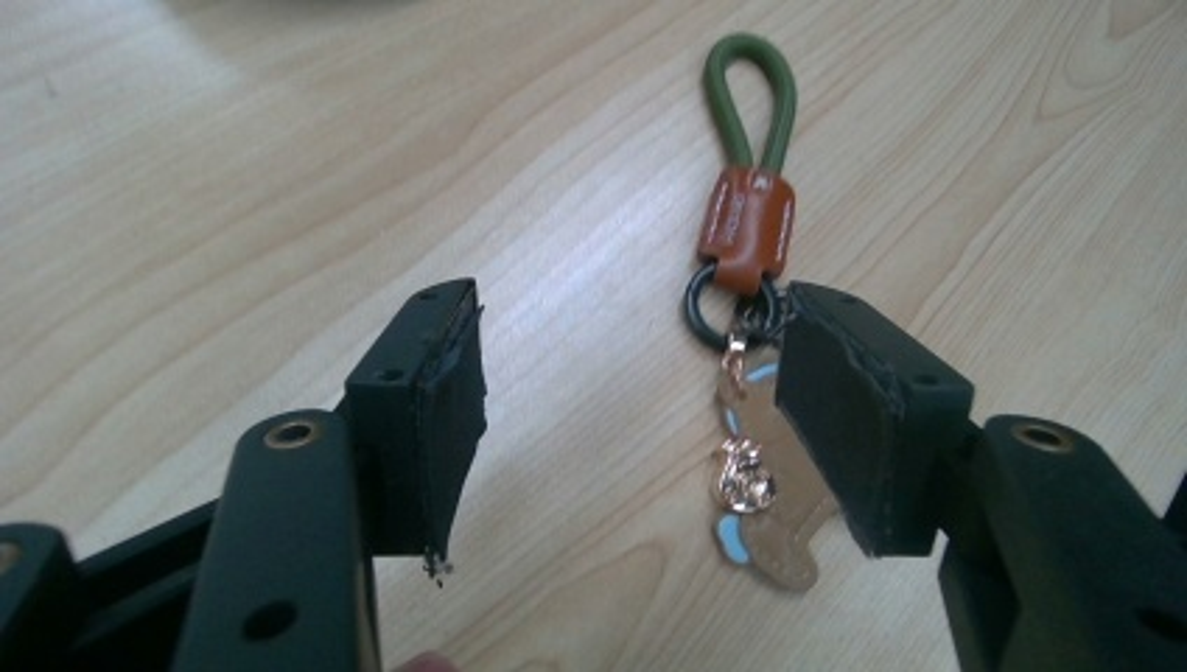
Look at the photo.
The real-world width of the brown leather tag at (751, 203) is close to 2.6 centimetres.
